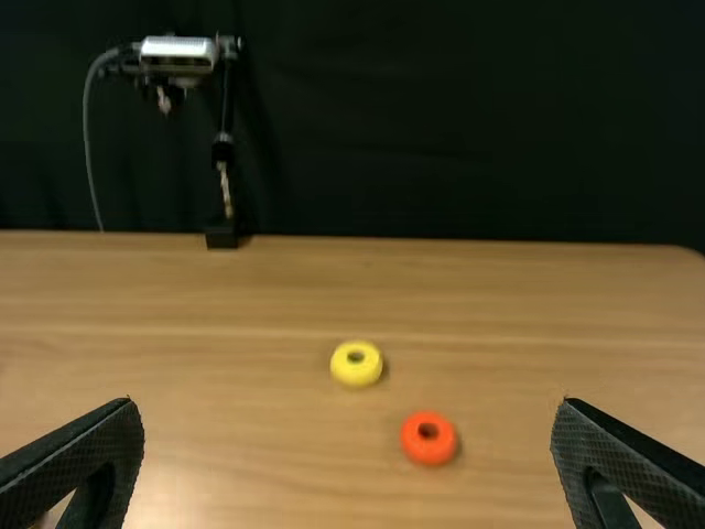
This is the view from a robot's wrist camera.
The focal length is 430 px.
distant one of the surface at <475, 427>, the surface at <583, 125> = surface at <583, 125>
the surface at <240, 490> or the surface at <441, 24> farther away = surface at <441, 24>
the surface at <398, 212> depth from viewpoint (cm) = 75.5
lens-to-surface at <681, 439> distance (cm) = 34.3
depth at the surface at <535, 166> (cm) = 69.2
